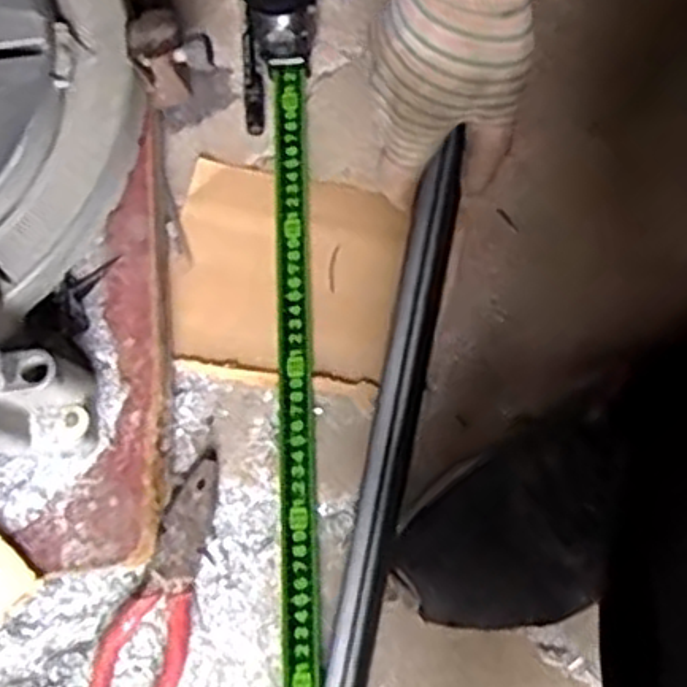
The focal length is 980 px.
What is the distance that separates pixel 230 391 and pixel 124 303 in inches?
3.54

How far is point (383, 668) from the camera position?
626 mm

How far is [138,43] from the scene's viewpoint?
2.052ft

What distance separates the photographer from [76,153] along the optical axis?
0.627 metres

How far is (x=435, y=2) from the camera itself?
1.561ft

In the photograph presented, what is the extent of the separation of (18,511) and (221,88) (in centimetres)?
32.6

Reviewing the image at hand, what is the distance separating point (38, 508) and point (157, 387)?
0.334 feet

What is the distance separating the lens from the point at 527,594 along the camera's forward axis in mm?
591

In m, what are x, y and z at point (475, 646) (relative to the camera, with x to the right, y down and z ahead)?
(0.084, 0.191, 0.627)

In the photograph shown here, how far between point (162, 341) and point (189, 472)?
8.7 centimetres

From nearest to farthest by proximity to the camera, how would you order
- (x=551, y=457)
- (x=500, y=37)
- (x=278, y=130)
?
1. (x=500, y=37)
2. (x=551, y=457)
3. (x=278, y=130)

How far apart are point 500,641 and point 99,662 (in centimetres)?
24.8

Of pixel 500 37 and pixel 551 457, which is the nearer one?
pixel 500 37

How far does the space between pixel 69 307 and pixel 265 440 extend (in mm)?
155

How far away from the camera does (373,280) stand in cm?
69.1

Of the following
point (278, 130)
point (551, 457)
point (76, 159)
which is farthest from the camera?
point (278, 130)

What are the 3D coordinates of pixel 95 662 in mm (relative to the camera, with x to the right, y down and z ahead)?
(-150, 195, 630)

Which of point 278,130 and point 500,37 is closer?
point 500,37

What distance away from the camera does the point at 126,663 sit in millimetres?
635

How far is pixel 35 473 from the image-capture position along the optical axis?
0.636 m

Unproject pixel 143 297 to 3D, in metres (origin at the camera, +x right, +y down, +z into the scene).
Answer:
(-0.130, -0.031, 0.661)

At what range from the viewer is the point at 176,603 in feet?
2.083

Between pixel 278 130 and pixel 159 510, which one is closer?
pixel 159 510
